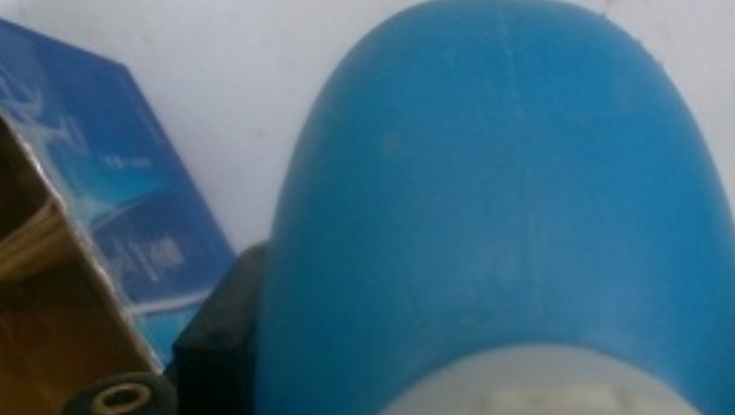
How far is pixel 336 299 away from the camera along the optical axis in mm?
73

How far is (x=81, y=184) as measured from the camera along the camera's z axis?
0.874ft

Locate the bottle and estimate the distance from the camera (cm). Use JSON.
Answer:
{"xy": [504, 221], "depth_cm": 7.1}

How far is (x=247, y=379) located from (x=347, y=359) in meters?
0.016

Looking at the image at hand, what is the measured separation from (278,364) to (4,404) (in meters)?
0.286

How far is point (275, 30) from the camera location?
15.85 inches

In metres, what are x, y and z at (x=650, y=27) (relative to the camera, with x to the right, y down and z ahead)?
(0.182, -0.116, 0.392)

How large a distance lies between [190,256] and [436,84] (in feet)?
0.919

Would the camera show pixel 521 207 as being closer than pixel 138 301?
Yes

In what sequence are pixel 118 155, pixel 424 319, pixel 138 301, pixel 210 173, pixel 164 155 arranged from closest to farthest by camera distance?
pixel 424 319
pixel 138 301
pixel 118 155
pixel 164 155
pixel 210 173

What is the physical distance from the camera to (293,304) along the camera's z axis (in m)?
0.076

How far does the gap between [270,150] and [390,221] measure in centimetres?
34.2

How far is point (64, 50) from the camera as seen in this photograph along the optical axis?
330 millimetres

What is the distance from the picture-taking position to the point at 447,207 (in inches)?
2.85

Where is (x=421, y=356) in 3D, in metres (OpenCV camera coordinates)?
(0.006, 0.016, 0.066)

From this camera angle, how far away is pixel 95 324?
396 mm

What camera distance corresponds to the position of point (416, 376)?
6.5 centimetres

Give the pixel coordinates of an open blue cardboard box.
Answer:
(18,250)

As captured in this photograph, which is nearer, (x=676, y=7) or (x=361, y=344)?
(x=361, y=344)
